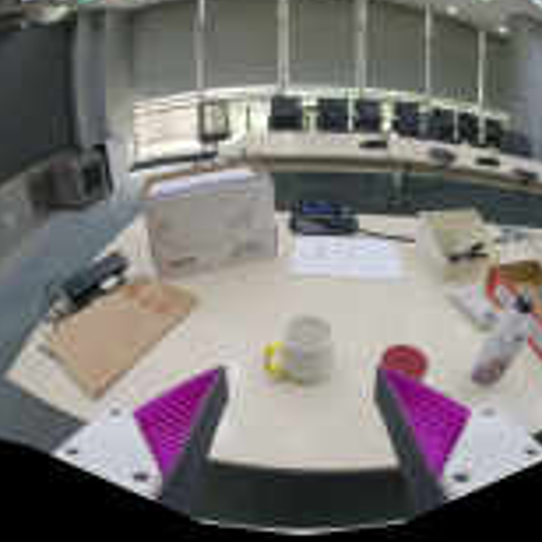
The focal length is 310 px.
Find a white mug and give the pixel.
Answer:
(307, 350)

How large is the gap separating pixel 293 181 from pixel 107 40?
3.89m

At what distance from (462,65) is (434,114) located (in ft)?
5.01

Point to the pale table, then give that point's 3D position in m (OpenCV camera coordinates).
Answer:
[279, 293], at (0.019, 0.052, 0.693)

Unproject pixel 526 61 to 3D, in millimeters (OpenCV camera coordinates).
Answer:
(3519, -2963, 2308)

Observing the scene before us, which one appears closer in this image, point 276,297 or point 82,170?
point 276,297

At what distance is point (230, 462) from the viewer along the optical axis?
37.7 cm

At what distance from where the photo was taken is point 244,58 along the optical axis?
13.680ft

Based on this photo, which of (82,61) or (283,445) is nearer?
(283,445)

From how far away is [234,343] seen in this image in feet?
1.88

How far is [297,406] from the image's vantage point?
451 mm

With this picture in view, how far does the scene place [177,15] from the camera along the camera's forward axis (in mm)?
3587

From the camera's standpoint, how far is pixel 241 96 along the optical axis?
4.55 metres

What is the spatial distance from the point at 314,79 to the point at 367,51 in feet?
3.66

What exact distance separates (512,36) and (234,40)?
4520 millimetres

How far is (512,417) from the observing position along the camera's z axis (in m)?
0.35

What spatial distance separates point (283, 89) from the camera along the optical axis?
14.830 feet

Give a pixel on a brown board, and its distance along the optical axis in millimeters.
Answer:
[121, 329], 601 millimeters

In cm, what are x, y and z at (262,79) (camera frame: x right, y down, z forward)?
(-22.6, -316.2, 439.5)

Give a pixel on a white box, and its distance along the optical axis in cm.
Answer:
(209, 216), 69.4 cm

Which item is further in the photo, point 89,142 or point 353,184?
point 89,142
